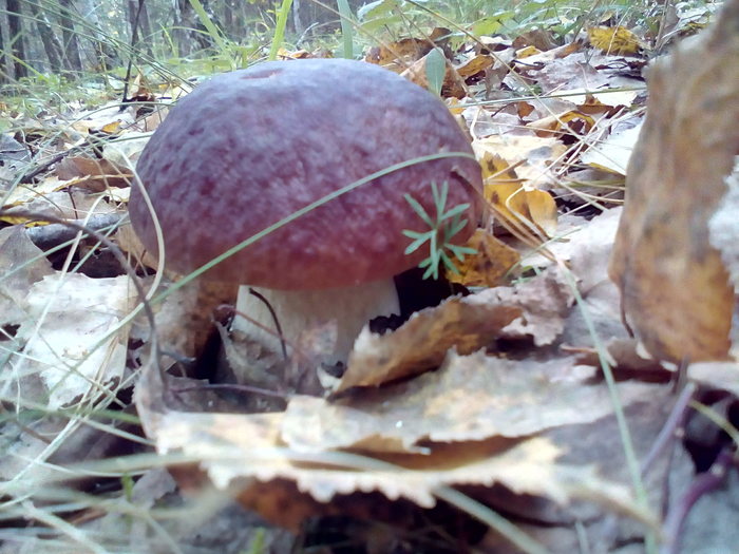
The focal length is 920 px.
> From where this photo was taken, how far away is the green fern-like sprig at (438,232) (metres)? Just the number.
0.221
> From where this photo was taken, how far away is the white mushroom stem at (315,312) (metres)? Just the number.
0.239
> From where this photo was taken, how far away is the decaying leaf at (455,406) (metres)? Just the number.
0.186
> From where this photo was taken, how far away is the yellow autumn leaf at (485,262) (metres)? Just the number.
0.256
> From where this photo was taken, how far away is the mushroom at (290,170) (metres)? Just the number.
0.211
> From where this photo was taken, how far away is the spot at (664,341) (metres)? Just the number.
0.181
